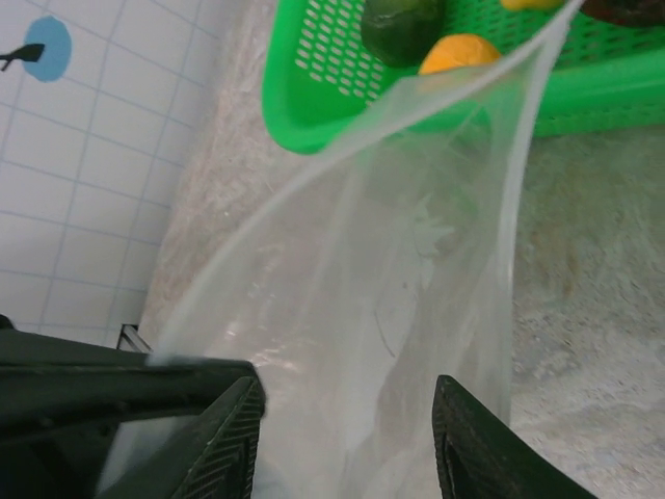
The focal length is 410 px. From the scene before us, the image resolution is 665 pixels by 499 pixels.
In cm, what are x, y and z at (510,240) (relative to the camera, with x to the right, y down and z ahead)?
(9.8, -0.5, 22.8)

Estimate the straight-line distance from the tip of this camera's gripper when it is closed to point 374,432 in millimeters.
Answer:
189

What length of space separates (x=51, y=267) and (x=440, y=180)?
56.9cm

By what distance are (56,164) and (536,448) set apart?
2.107 feet

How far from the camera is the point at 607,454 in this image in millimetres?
178

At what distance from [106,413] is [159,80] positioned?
0.653 metres

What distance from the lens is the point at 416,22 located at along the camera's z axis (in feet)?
0.844

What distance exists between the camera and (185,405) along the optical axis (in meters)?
0.102

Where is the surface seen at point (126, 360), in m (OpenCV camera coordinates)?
(-0.056, 0.029, 0.108)

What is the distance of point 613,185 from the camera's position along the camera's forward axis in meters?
0.198

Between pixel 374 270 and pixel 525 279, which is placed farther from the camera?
pixel 374 270

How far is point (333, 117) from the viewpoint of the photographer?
0.271 meters

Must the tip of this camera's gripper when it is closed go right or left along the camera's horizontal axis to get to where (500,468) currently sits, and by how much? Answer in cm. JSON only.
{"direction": "right", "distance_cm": 2.1}

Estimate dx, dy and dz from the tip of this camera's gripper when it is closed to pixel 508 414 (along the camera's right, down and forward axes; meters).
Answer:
(0.086, 0.049, 0.112)

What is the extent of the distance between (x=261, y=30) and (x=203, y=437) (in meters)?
0.556

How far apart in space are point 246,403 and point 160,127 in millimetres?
654

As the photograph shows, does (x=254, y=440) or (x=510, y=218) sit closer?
(x=254, y=440)

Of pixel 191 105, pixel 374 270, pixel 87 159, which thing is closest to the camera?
pixel 374 270

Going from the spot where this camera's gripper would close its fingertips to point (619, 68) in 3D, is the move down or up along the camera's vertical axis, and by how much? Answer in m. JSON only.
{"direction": "up", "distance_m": 0.087}

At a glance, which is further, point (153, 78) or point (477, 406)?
point (153, 78)

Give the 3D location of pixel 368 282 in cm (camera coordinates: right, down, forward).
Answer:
(2.3, 2.3, 29.2)

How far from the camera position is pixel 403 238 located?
278mm

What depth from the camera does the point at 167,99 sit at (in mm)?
641

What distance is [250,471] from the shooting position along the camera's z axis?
88 mm

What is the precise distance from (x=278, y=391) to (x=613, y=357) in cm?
23.8

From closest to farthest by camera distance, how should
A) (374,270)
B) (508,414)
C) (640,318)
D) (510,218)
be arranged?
(640,318) < (508,414) < (510,218) < (374,270)

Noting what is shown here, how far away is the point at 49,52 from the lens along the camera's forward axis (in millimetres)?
533
